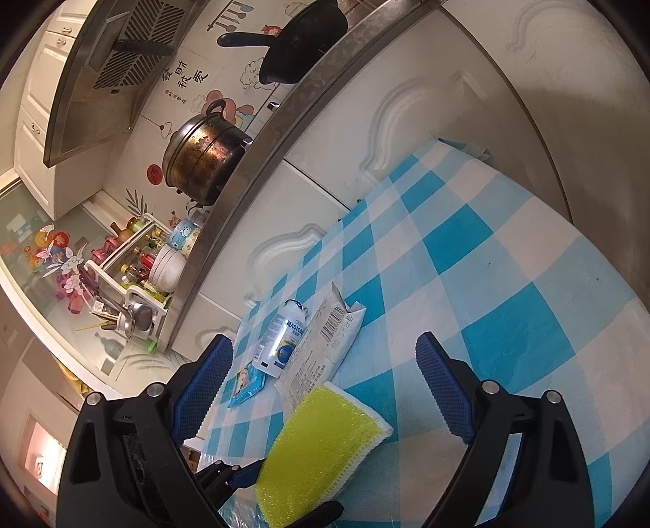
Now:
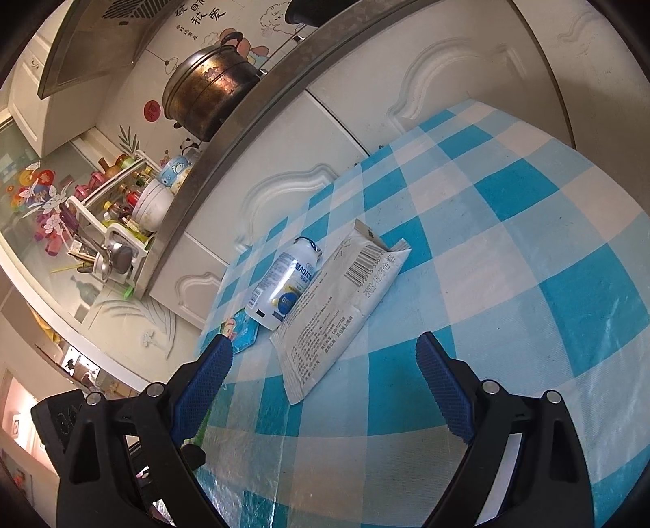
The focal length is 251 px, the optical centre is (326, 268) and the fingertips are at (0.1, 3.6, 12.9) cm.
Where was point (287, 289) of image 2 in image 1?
[283, 342]
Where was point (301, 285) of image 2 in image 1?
[294, 338]
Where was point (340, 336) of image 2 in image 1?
[317, 380]
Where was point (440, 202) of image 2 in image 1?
[396, 260]
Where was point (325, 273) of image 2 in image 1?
[310, 330]
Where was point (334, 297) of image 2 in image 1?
[313, 350]
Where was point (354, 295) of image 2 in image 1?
[325, 348]
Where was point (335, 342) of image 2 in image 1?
[314, 385]
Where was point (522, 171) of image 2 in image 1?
[464, 218]
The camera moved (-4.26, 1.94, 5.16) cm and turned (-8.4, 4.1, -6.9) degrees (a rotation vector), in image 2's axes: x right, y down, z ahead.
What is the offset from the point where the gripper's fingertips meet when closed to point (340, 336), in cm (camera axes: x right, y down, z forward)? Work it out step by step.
Match in image 1: (317, 380)
Lens distortion: small
Corrected for the turn = (317, 380) rotated by (8.4, -4.1, 6.9) degrees = (289, 336)
Disparity in x = 289 − 340 = -51 px
Pixels from centre = 289 − 326 = -37 px
Depth = (focal length × move right − pixels from centre × move ahead) ÷ disparity = (251 × (-4.26) − (-37) × 5.16) ÷ (-51) = (-1069.26 − (-190.92)) ÷ (-51) = -878.34 ÷ (-51) = 17.2 cm
Right of the camera = (x − centre x) × depth ÷ focal length = (340 − 326) × 17.2 ÷ 251 = 1.0 cm
Down from the camera = (y − centre y) × depth ÷ focal length = (336 − 268) × 17.2 ÷ 251 = 4.7 cm
Offset = (right, down, depth) − fingertips = (1.0, 4.7, 17.2) − (0.1, 3.6, 12.9) = (0.9, 1.1, 4.3) cm
Is that point where the fingertips would close? no
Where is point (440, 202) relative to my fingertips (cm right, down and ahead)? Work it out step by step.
Match in image 1: (396, 260)
Lens distortion: too large to triangulate
Depth ≈ 19.4 cm
Right of the camera ≈ 9.8 cm
Down from the camera ≈ -5.7 cm
Offset = (right, down, depth) − fingertips = (9.8, -5.7, 19.4) − (0.1, 3.6, 12.9) = (9.7, -9.3, 6.5) cm
Is that point where the fingertips would close? no
